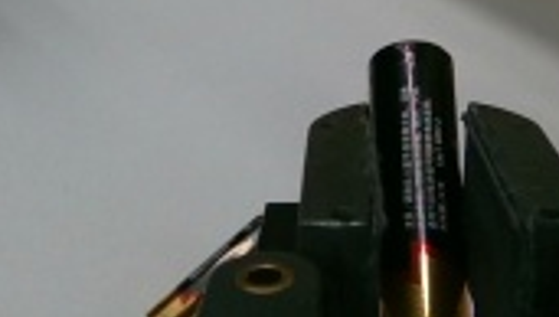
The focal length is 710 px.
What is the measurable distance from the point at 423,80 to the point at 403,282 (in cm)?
2.7

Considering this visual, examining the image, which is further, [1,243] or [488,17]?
[488,17]

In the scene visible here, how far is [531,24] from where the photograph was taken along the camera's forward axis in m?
0.28

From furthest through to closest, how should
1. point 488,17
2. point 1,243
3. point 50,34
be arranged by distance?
point 50,34
point 488,17
point 1,243

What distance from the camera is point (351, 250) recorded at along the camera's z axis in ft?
0.22

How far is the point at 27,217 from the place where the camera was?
0.27m

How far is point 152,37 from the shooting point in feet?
1.04

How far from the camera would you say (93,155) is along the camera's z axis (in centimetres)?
28.4

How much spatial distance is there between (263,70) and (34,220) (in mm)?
104

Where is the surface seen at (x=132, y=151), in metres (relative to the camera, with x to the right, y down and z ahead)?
(-0.056, -0.003, 0.282)

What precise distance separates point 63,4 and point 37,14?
0.041 feet

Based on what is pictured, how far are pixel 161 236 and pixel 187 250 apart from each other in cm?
1.1

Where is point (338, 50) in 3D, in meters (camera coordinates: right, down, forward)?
(0.025, -0.045, 0.294)

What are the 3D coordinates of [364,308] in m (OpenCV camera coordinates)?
(0.009, 0.015, 0.071)

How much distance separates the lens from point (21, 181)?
282 mm

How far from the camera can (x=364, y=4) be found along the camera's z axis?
30.9 centimetres

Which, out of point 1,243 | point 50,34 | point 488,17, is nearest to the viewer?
point 1,243

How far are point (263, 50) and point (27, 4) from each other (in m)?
0.12

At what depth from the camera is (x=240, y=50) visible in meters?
0.30

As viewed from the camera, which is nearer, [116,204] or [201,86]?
[116,204]

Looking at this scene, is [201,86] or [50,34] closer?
[201,86]

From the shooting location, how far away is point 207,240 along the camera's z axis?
0.825 ft

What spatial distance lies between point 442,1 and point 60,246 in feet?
0.60
